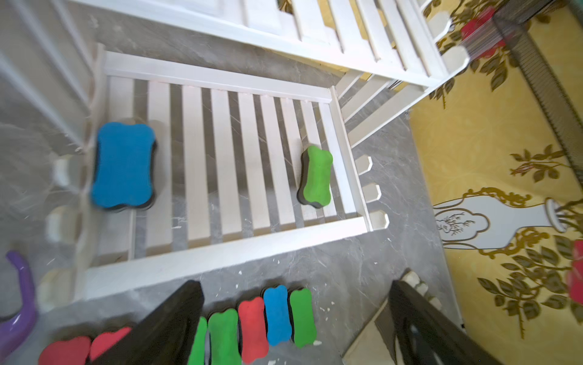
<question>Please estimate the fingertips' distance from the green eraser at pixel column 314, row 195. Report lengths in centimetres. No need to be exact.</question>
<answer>15cm</answer>
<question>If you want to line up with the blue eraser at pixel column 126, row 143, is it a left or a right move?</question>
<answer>left</answer>
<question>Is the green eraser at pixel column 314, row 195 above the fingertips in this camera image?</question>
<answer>yes</answer>
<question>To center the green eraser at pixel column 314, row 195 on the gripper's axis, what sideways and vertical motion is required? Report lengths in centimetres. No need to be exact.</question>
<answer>3cm right / 4cm down</answer>
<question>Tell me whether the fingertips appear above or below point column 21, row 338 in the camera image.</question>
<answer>above</answer>
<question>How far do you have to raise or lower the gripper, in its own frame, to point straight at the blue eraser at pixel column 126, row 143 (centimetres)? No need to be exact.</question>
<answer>3cm up</answer>
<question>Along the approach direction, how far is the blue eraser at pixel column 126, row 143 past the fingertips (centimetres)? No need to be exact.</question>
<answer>11cm</answer>
